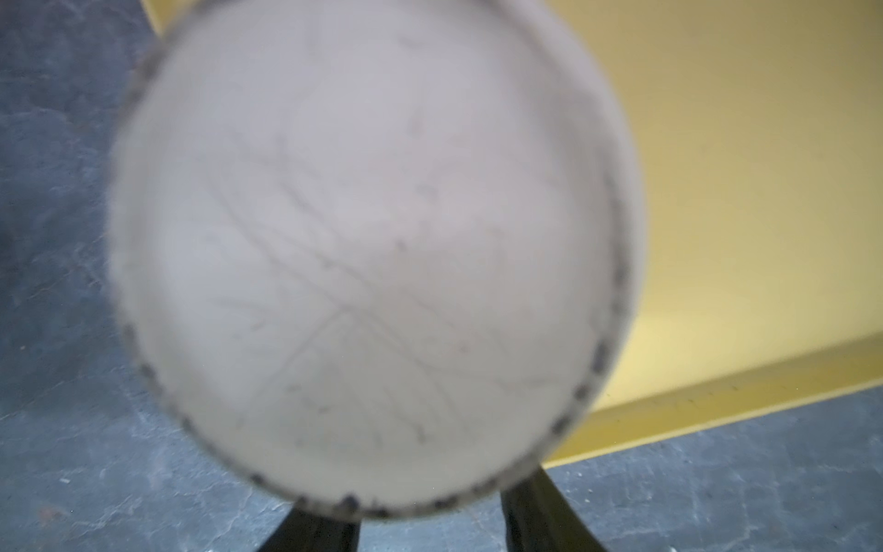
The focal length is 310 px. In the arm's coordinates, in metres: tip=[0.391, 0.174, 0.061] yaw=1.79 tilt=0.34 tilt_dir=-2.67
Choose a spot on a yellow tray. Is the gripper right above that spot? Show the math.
Yellow tray: at (749, 83)
Spot straight below the gripper: (437, 377)
Offset right in the image ≈ 0.114 m
Offset up in the image ≈ 0.112 m
Image right, in the arm's axes = (cos(yaw), sin(yaw)) = (cos(1.79), sin(1.79)) = (-0.217, 0.976)
Image up, in the arm's axes = (-sin(yaw), cos(yaw)) = (-0.976, -0.217)
Move = offset right × image right + offset up × image up = 0.114 × (-0.217, 0.976) + 0.112 × (-0.976, -0.217) = (-0.134, 0.087) m
Target = tip + move = (0.391, 0.174) + (-0.134, 0.087) = (0.257, 0.261) m
Length of the move = √((-0.134)² + 0.087²) = 0.160 m
Lined up (within 0.02 m)? 0.160 ≥ 0.02, so no
